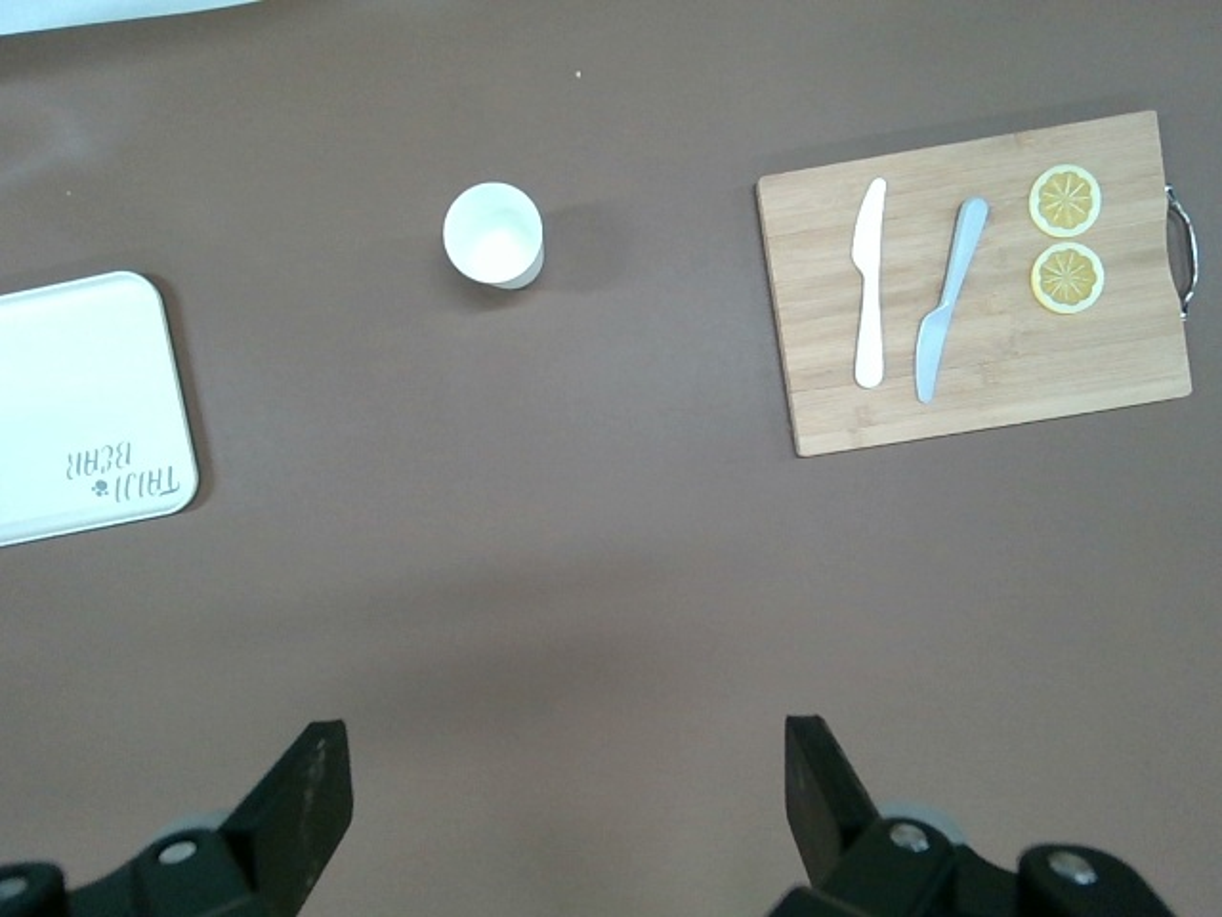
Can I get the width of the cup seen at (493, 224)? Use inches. I'd estimate 3 inches.
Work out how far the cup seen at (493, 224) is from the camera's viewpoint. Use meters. Looks like 0.59 meters.
